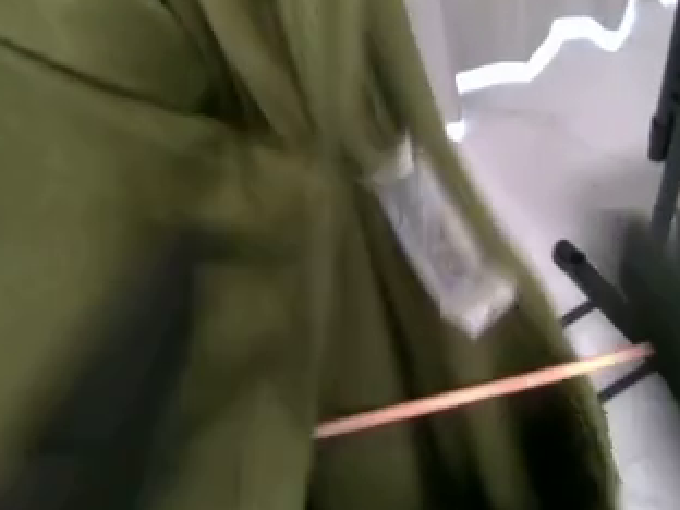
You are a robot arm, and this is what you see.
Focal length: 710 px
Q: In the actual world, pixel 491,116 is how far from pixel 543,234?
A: around 0.33 m
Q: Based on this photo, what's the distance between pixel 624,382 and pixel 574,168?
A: around 0.46 m
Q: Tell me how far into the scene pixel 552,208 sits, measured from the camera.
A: around 1.36 m
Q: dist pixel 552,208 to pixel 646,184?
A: around 0.18 m
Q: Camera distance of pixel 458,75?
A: around 1.52 m
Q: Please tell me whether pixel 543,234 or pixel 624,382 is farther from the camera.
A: pixel 543,234
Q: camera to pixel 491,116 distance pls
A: around 1.52 m
